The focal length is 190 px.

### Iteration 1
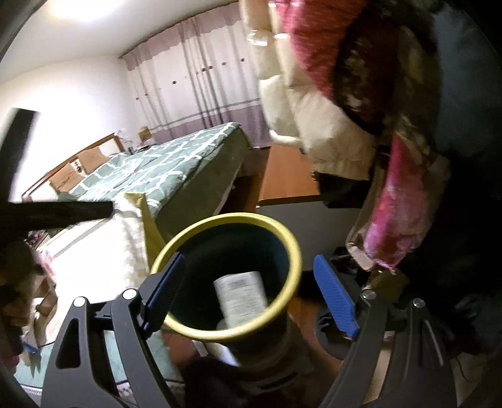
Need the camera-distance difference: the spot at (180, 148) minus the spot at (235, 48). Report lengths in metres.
about -0.51 m
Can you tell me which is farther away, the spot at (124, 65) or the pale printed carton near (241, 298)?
the spot at (124, 65)
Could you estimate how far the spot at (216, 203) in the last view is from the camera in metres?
about 1.31 m

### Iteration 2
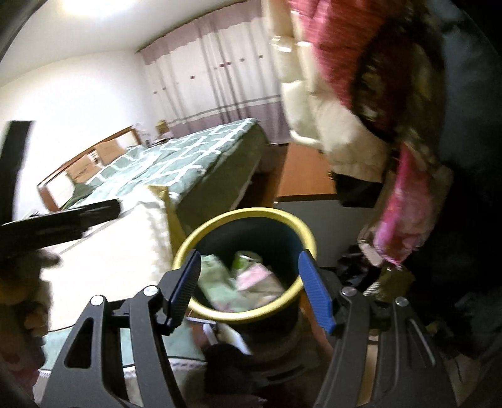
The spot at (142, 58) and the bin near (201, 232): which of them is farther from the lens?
the spot at (142, 58)
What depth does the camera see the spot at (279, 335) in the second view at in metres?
about 0.38 m
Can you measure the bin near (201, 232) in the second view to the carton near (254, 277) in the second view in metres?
about 0.14 m
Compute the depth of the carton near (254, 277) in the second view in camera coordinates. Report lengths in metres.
about 0.33 m
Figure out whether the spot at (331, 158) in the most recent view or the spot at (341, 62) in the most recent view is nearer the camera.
the spot at (341, 62) in the most recent view
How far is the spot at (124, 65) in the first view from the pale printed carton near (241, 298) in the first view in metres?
about 4.27 m
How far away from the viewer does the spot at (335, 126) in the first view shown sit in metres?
about 0.20 m
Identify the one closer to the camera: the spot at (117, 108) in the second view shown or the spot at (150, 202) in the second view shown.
the spot at (150, 202) in the second view shown
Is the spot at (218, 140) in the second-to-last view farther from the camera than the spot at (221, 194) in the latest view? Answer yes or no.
yes
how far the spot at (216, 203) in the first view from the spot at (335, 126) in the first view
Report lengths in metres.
about 1.16 m
